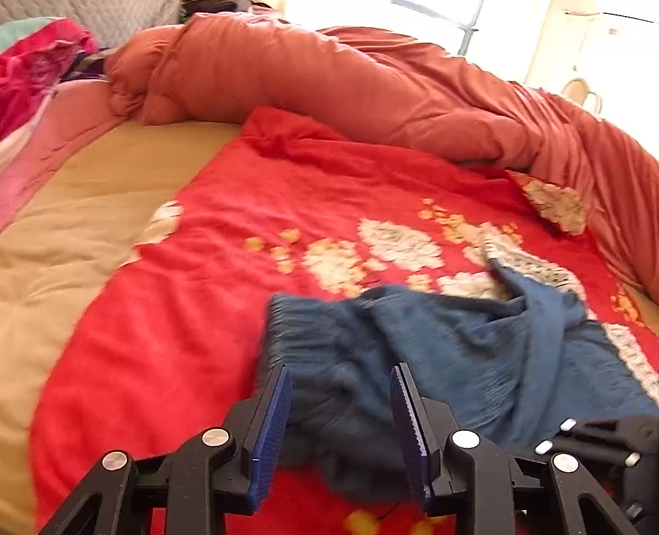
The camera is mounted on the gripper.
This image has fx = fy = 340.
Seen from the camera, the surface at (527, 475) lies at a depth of sixty-four millimetres.
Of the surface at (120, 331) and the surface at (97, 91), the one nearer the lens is the surface at (120, 331).
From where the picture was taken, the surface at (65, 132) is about four hundred eighty-eight millimetres away.
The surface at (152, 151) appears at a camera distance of five hundred thirty-three millimetres.
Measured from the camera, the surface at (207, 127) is six hundred sixty-five millimetres away.
